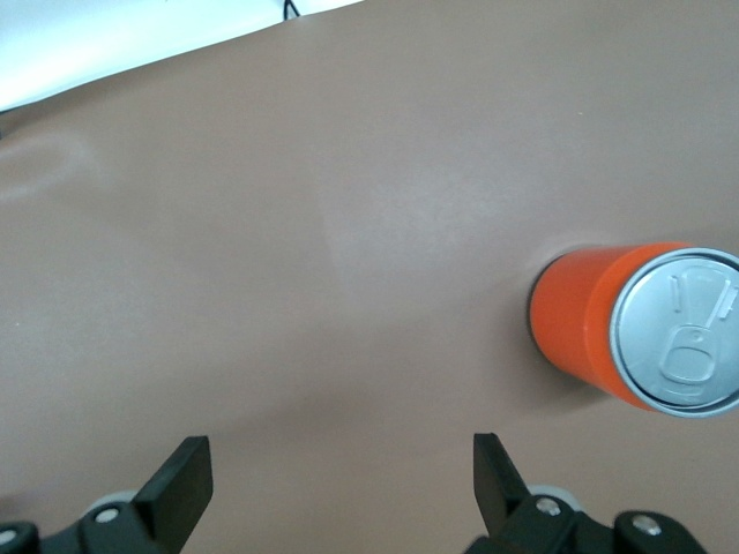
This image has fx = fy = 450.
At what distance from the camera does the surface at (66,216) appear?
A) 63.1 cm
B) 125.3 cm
A)
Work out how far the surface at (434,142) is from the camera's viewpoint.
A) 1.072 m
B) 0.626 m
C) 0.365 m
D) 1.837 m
B)
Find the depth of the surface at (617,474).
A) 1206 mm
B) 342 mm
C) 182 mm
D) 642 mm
D)
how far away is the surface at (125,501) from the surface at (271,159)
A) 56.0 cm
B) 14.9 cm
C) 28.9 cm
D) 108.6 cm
A)
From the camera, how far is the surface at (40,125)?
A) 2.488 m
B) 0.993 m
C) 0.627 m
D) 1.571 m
C)
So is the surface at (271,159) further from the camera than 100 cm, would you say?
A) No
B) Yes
A)
